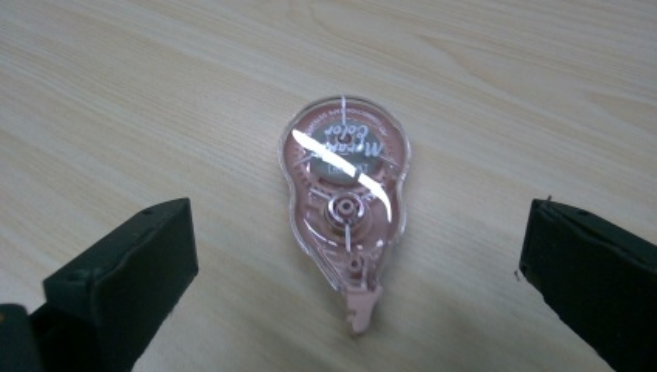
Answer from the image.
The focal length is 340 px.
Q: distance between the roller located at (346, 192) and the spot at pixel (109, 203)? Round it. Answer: About 10 centimetres.
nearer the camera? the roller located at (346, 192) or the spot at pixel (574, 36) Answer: The roller located at (346, 192).
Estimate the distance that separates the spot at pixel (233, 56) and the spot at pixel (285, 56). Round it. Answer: About 3 centimetres.
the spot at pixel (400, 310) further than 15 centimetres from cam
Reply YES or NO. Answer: NO.
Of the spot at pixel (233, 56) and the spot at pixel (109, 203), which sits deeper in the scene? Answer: The spot at pixel (233, 56).
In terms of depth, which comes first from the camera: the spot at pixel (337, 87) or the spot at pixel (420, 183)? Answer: The spot at pixel (420, 183).
